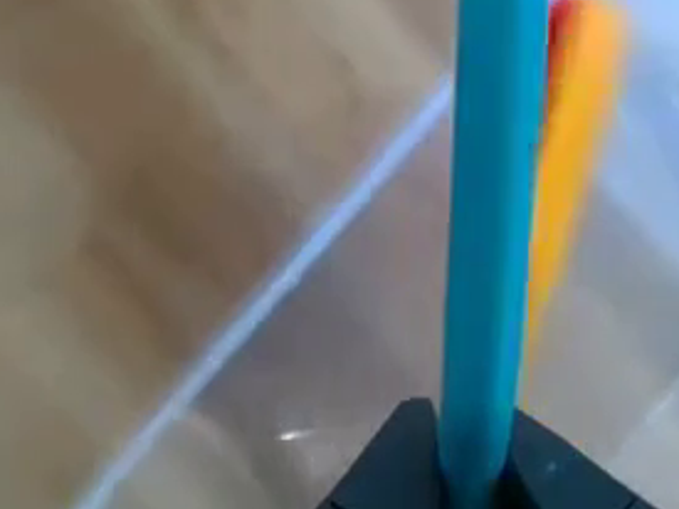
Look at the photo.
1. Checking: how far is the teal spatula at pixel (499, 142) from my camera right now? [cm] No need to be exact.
Approximately 8 cm
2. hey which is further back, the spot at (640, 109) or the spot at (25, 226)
The spot at (640, 109)
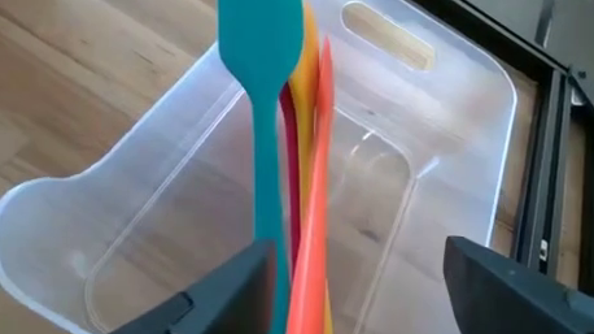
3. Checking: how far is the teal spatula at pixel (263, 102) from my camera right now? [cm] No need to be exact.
Approximately 18 cm
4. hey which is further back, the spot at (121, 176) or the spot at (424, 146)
The spot at (424, 146)
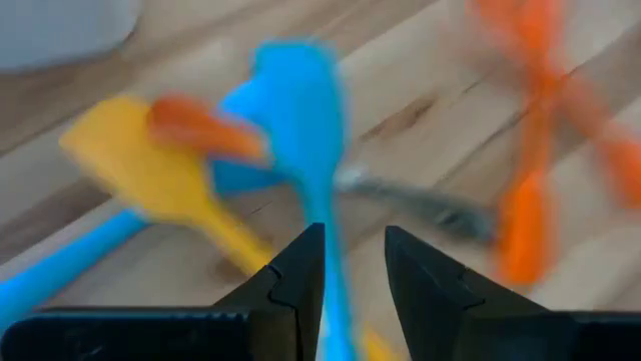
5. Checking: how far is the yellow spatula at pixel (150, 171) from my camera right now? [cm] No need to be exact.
Approximately 15 cm
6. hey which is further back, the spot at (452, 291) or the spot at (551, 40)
The spot at (551, 40)
